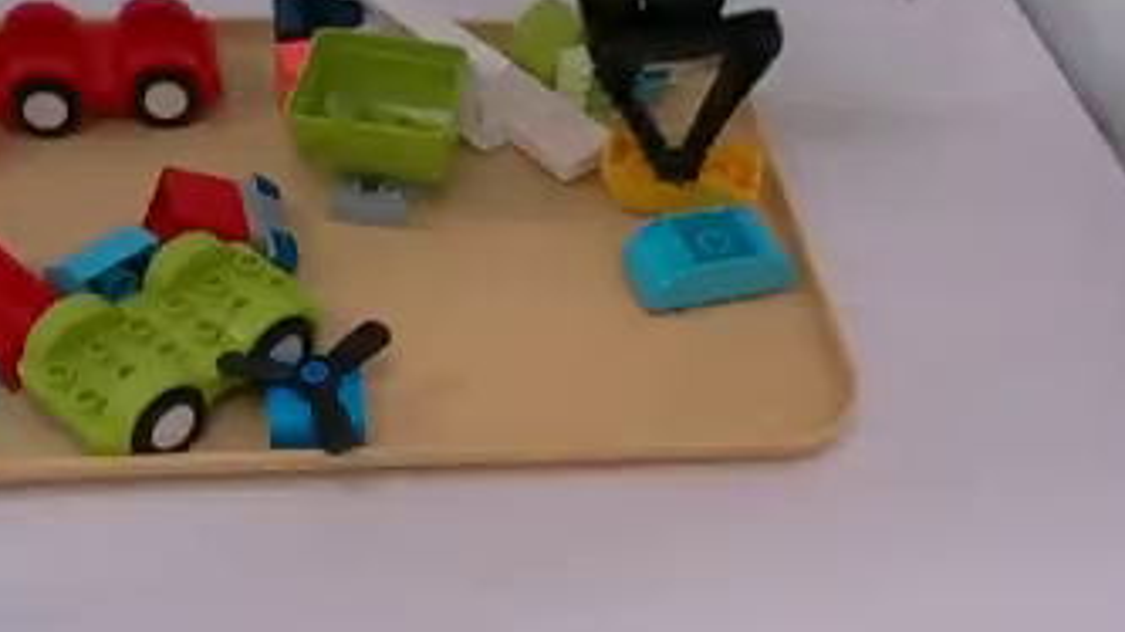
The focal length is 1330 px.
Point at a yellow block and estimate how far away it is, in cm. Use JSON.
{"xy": [728, 180], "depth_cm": 54.4}
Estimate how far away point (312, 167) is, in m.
0.557
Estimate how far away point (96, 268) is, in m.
0.460
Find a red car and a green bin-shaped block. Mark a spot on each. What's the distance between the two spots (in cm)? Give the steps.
Red car: at (62, 69), depth ≈ 53.8 cm
Green bin-shaped block: at (376, 109), depth ≈ 54.4 cm
Difference in the image plane ≈ 12.9 cm
Depth difference = 54.4 − 53.8 = 0.6 cm
Distance = √(difference in the image plane² + depth difference²) = √(12.9² + 0.6²) = 12.9 cm
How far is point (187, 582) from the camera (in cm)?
41.8
